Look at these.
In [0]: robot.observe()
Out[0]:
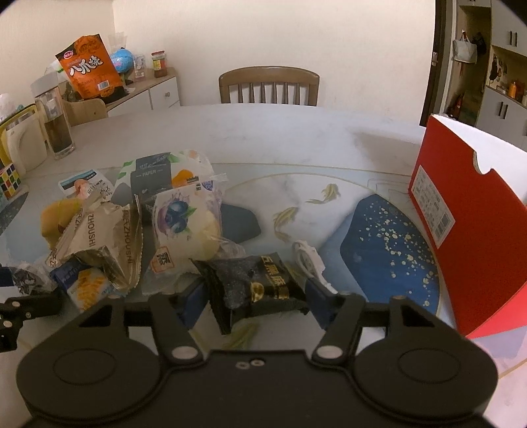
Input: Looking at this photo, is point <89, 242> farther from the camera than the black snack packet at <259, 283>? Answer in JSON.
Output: {"estimate": true}
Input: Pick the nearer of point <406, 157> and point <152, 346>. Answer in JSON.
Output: {"estimate": "point <152, 346>"}
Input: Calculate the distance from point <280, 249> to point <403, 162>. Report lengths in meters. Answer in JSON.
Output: {"estimate_m": 0.278}
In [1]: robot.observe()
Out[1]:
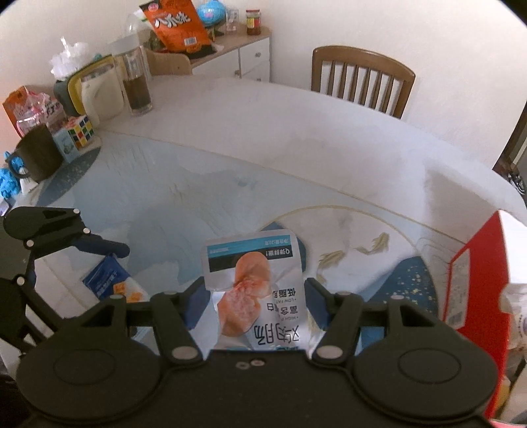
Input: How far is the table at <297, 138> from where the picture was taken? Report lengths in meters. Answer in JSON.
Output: {"estimate_m": 0.400}
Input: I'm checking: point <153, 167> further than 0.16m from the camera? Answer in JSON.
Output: {"estimate": true}
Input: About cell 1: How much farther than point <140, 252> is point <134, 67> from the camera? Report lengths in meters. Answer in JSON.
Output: {"estimate_m": 0.125}
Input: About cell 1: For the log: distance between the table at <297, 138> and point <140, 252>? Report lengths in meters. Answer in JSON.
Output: {"estimate_m": 0.305}
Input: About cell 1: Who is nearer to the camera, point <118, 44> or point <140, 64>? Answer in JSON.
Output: {"estimate": "point <118, 44>"}
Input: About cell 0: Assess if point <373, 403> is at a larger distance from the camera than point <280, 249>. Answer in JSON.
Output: {"estimate": false}
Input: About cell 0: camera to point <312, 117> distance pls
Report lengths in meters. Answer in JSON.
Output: {"estimate_m": 0.470}
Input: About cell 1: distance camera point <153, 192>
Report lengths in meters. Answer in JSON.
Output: {"estimate_m": 0.334}
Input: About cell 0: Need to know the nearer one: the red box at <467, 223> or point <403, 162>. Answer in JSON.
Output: {"estimate": "red box at <467, 223>"}
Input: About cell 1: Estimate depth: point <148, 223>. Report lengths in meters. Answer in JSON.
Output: {"estimate_m": 0.302}
